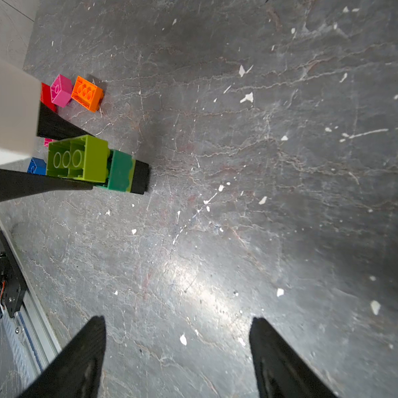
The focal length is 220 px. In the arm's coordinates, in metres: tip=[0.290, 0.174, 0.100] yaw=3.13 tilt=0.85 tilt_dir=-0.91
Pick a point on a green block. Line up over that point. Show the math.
Green block: pixel (111, 168)
Going straight down, the gripper lands at: (253, 289)
Error right in the image ~ -0.102 m
Error up in the image ~ 0.092 m
Image right, in the arm's axes = (cos(yaw), sin(yaw)) = (cos(3.13), sin(3.13)) = (-1.000, 0.012)
Image up, in the arm's axes = (-sin(yaw), cos(yaw)) = (-0.012, -1.000)
Move = error right * image right + error up * image up = -0.102 * (-1.000, 0.012) + 0.092 * (-0.012, -1.000) = (0.101, -0.093) m
New position = tip + move = (0.290, 0.174) + (0.101, -0.093) = (0.391, 0.081) m
Length of the move = sqrt(0.101**2 + (-0.093)**2) = 0.137 m
Already lined up (within 0.02 m)? 0.137 >= 0.02, so no
